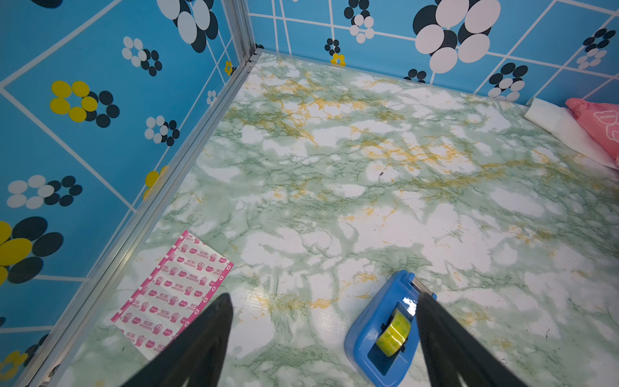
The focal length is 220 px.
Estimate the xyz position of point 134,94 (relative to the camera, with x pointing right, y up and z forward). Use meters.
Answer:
(-0.281, 0.122, 0.324)

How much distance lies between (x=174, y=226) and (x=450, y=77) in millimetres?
628

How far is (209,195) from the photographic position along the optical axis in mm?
342

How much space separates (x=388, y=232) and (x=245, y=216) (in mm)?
221

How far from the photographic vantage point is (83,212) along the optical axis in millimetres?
293

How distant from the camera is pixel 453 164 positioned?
402 mm

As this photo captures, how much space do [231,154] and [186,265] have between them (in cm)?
17.7

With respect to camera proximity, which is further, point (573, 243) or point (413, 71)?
point (413, 71)

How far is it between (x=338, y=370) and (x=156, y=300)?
23.8cm

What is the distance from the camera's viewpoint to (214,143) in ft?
1.274

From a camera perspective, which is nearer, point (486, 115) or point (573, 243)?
point (573, 243)

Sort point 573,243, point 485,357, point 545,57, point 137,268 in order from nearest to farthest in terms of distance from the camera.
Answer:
point 485,357 → point 137,268 → point 573,243 → point 545,57

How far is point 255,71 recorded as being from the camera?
1.614 ft

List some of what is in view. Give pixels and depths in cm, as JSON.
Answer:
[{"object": "pink-printed sheet", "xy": [174, 292], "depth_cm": 27.7}]

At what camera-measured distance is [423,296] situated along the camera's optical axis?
0.088 metres

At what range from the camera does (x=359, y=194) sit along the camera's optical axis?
14.22 inches

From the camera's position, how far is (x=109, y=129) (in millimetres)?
302

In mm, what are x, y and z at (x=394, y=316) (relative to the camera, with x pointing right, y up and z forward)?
(80, -137, 235)
